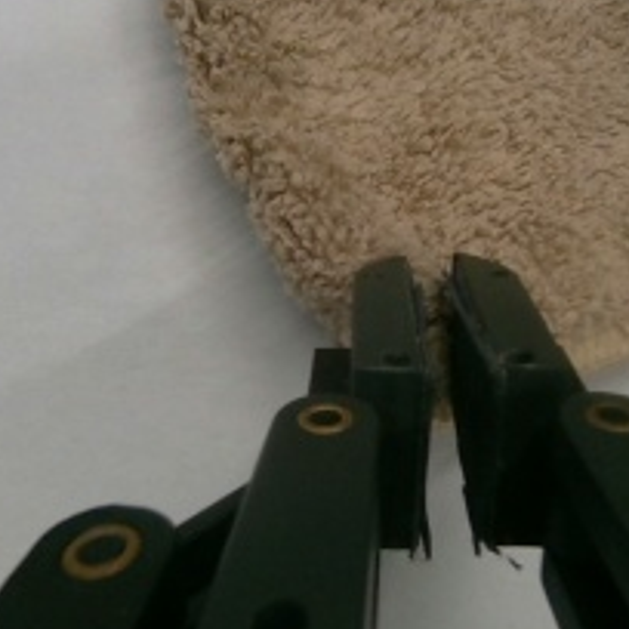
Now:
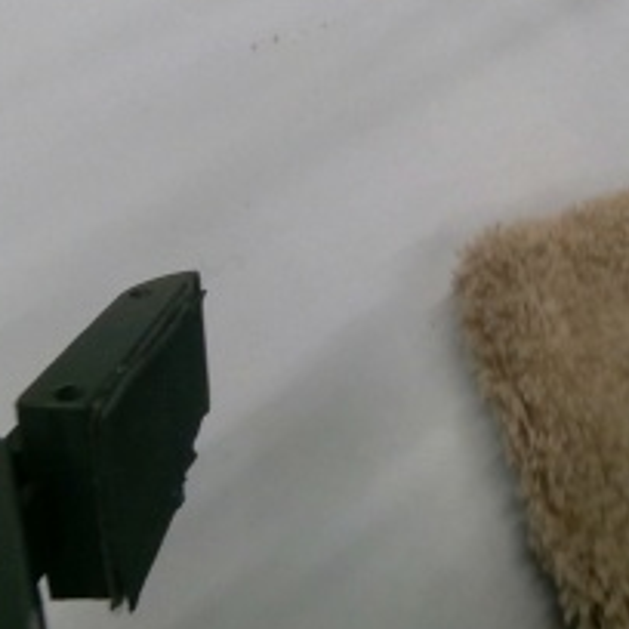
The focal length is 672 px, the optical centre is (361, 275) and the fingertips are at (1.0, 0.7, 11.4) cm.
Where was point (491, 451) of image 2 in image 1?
[175, 81]
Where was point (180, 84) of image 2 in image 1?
out of view
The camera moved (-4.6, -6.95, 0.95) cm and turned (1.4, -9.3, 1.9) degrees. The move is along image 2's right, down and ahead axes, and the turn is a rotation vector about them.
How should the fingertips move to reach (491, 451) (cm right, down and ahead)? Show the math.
Match in image 1: (175, 81)
Lens distortion: small
Without the rotation = (175, 81) rotated by (-1.4, 9.3, -1.9) degrees = (283, 109)
Shift in y = 109 - 451 = -342 px
Pixels from centre = 109 - 275 = -166 px
Depth = (focal length * move down - pixels from centre * move ahead) / shift = (672 * (-6.95) - (-166) * 0.95) / (-342) = (-4670.4 - (-157.7)) / (-342) = -4512.7 / (-342) = 13.2 cm
Right of the camera = (x - centre x) * depth / focal length = (491 - 361) * 13.2 / 672 = 2.6 cm
Down from the camera = (y - centre y) * depth / focal length = (451 - 275) * 13.2 / 672 = 3.5 cm
Offset = (right, down, depth) - fingertips = (2.6, 3.5, 13.2) - (1.0, 0.7, 11.4) = (1.6, 2.8, 1.8) cm
If I closed now, would that point be between the fingertips? no
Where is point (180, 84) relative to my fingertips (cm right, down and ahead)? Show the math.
Match in image 1: out of view, so can't triangulate
Depth ~ 18.0 cm
Right of the camera = (x - centre x) * depth / focal length = (180 - 361) * 18.0 / 672 = -4.8 cm
Down from the camera = (y - centre y) * depth / focal length = (84 - 275) * 18.0 / 672 = -5.1 cm
Offset = (right, down, depth) - fingertips = (-4.8, -5.1, 18.0) - (1.0, 0.7, 11.4) = (-5.8, -5.8, 6.6) cm
If I closed now, would that point be between the fingertips? no
